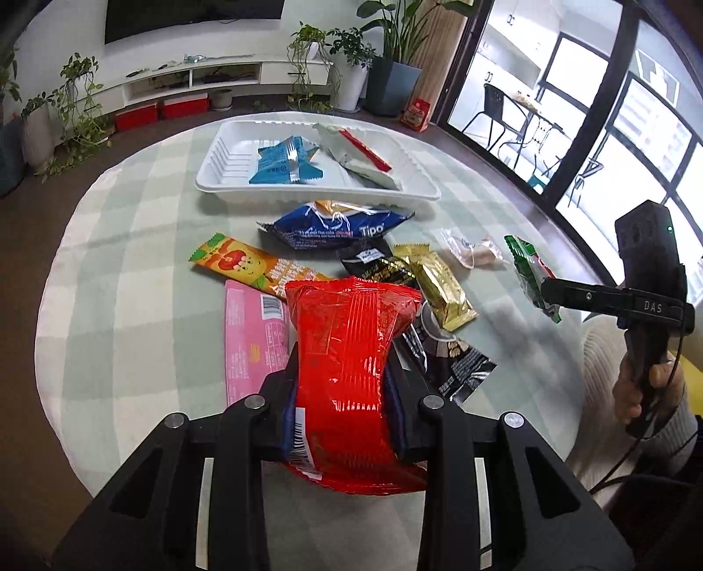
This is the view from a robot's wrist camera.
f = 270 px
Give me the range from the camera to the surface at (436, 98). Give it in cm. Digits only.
201.9
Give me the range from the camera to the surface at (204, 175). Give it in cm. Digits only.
23.9
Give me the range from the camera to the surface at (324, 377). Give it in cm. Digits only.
8.9
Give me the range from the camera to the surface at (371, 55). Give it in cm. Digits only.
154.8
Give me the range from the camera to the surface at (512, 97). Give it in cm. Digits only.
218.9
